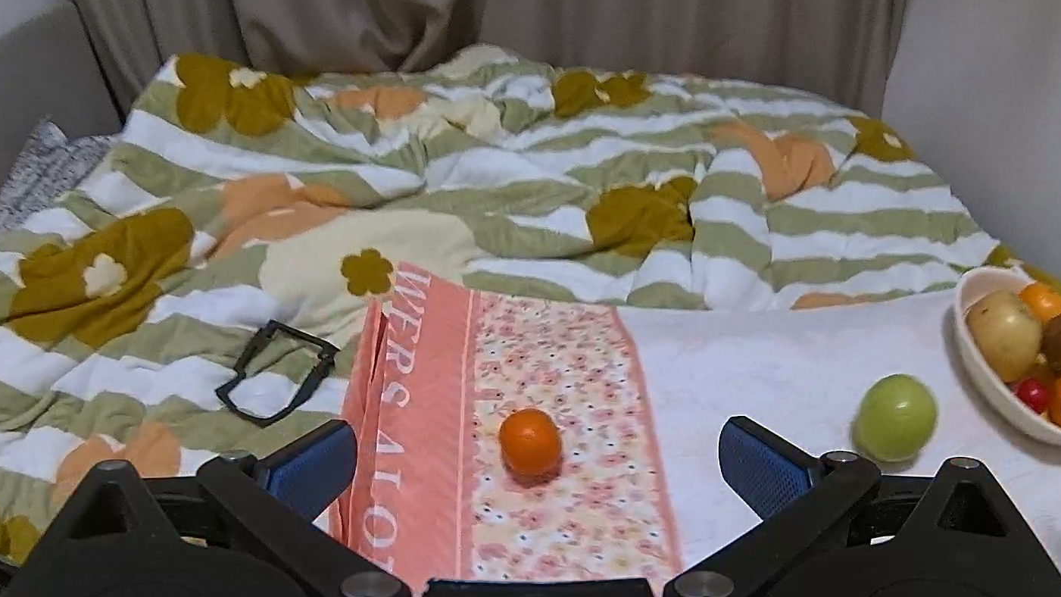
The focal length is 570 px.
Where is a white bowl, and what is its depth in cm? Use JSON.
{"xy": [977, 282], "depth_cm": 39.7}
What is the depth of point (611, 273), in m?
0.731
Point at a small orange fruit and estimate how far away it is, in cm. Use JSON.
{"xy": [531, 446], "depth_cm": 29.4}
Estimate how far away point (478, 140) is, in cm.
91.9
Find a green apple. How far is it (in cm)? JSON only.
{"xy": [897, 415], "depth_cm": 28.6}
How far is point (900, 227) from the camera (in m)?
0.815
